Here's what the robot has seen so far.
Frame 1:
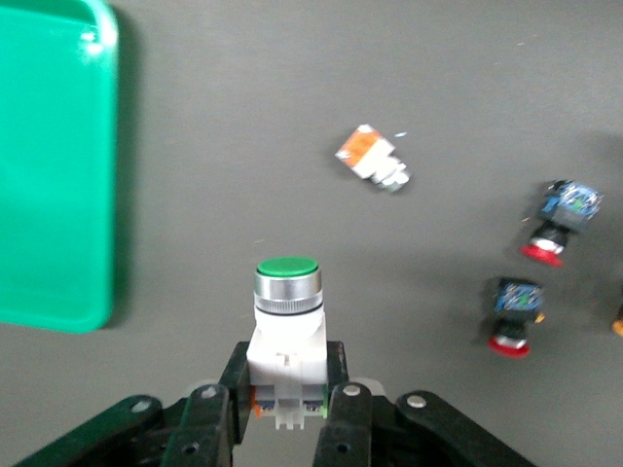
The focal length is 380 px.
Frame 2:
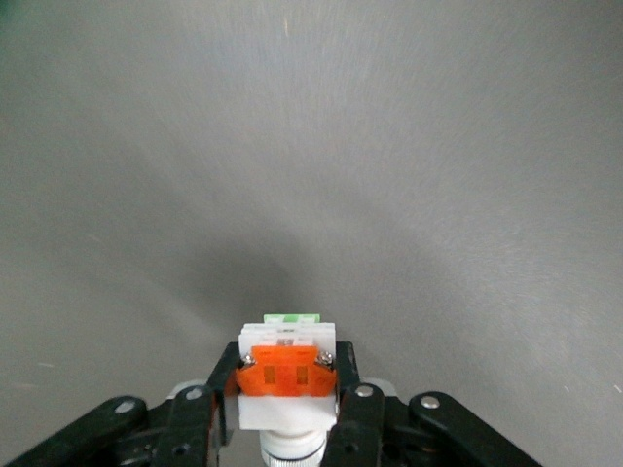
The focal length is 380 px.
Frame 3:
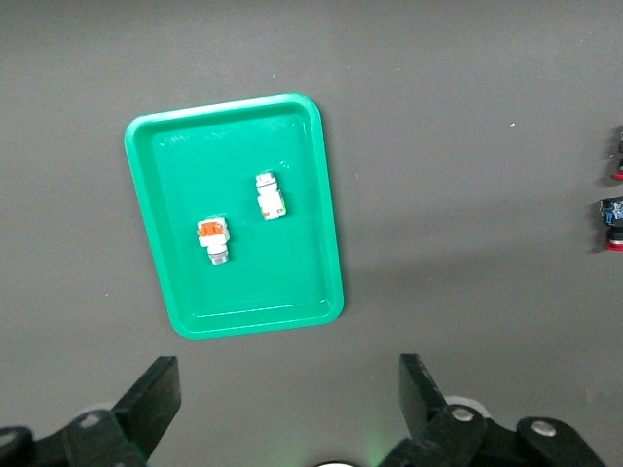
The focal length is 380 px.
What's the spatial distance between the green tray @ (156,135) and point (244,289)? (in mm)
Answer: about 256 millimeters
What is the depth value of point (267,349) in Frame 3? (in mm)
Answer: about 613 millimeters
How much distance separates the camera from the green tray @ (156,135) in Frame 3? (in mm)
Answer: about 520 millimeters
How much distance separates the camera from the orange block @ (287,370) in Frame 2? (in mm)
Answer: about 139 millimeters
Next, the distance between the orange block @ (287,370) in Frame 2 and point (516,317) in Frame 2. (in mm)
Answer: about 124 millimeters
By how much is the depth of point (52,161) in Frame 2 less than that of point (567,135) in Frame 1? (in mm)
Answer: 161 millimeters
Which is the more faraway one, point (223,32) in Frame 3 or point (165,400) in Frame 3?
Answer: point (223,32) in Frame 3
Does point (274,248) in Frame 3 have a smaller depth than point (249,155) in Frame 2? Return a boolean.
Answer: false
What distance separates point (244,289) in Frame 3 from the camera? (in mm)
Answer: about 585 millimeters
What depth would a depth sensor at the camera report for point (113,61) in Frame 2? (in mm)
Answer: about 182 millimeters
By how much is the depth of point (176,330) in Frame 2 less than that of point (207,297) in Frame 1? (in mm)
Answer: 203 millimeters
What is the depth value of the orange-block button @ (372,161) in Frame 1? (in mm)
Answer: about 340 millimeters
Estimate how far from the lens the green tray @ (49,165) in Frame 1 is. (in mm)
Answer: about 379 millimeters
